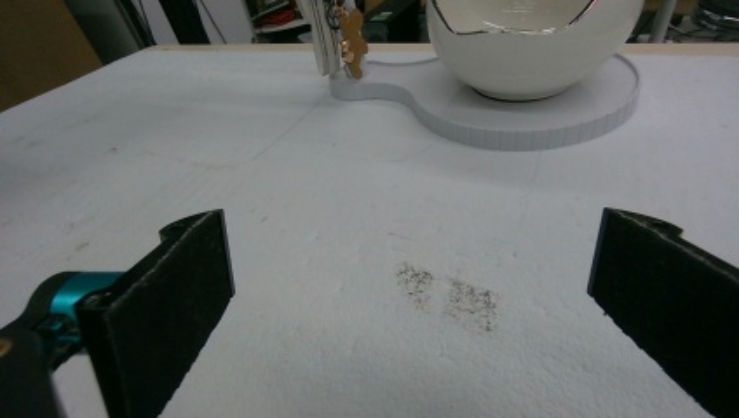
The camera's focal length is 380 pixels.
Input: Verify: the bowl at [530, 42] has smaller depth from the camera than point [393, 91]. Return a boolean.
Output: True
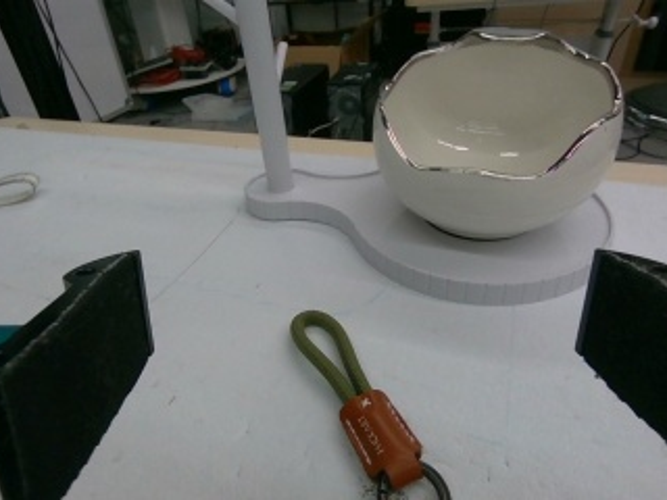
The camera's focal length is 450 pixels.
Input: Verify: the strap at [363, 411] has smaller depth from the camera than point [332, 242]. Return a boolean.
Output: True
